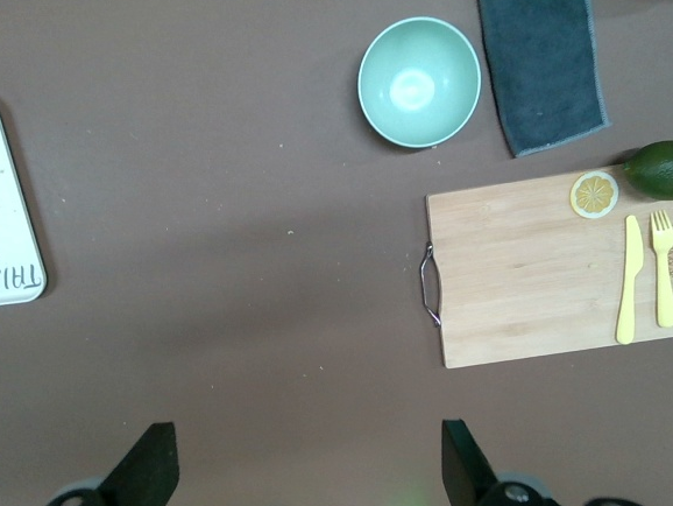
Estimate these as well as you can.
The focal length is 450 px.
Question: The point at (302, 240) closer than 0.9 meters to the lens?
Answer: yes

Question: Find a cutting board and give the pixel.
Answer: (546, 268)

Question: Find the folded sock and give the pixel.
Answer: no folded sock in this image

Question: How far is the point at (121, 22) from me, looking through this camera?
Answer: 0.528 meters

